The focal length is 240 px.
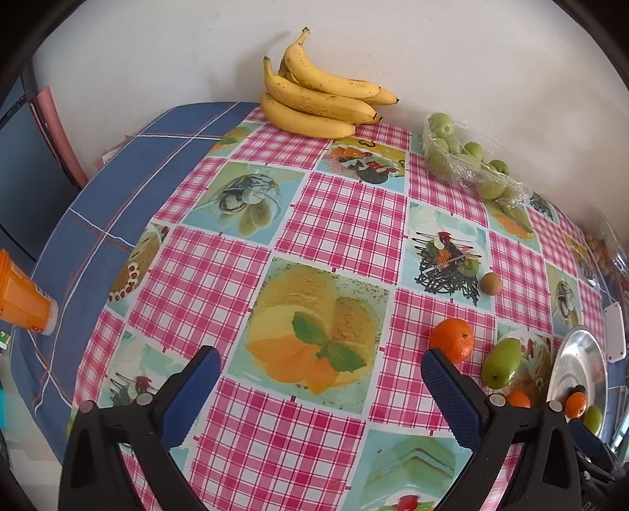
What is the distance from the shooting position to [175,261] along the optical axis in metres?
0.221

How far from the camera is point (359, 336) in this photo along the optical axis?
19.9cm

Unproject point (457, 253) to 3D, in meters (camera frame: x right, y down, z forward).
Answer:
(0.159, -0.027, 0.245)

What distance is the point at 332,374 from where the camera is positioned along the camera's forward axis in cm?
18.4

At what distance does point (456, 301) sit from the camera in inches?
8.58

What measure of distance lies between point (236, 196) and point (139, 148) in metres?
0.312

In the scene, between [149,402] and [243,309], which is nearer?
[149,402]

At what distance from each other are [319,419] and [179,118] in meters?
0.594

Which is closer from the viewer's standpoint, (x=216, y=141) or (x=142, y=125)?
(x=216, y=141)

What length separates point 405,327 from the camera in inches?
8.05

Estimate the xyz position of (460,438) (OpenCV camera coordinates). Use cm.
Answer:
(5.4, 6.1, 6.4)

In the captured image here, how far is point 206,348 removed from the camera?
9.8 centimetres

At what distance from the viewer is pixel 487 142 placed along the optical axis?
0.305 m

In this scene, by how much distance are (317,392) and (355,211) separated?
19.0 cm

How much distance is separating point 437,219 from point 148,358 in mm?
347

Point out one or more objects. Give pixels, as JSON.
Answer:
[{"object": "orange cup", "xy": [23, 295]}, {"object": "tray", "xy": [574, 362]}]

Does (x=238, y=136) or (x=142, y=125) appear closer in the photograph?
(x=238, y=136)

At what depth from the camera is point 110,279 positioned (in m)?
0.206
